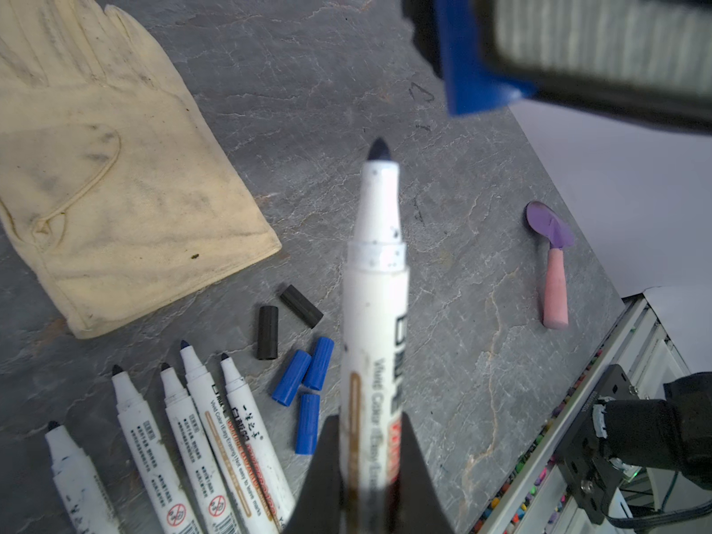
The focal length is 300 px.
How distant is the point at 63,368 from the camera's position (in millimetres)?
166

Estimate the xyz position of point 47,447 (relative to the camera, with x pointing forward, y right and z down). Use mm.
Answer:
(154, -155, 84)

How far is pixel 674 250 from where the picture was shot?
486 millimetres

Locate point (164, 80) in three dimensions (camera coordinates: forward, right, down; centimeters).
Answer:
(24.1, -15.3, -14.0)

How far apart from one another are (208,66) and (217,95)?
0.100ft

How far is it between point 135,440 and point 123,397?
0.023 m

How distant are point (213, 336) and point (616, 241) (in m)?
0.658

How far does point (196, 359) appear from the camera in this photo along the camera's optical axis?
0.187 m

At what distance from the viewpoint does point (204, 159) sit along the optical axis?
0.779ft

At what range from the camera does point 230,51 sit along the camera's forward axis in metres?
0.294

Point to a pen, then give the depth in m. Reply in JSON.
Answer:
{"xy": [374, 318], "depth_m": 0.054}

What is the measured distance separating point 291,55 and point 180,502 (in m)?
0.376

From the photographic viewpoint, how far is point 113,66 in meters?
0.223

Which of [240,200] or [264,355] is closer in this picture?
[264,355]

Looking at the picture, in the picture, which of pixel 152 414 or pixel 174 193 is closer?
pixel 152 414

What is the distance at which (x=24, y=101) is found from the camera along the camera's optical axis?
19.3 centimetres

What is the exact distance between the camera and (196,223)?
0.218m

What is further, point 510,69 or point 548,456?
point 548,456
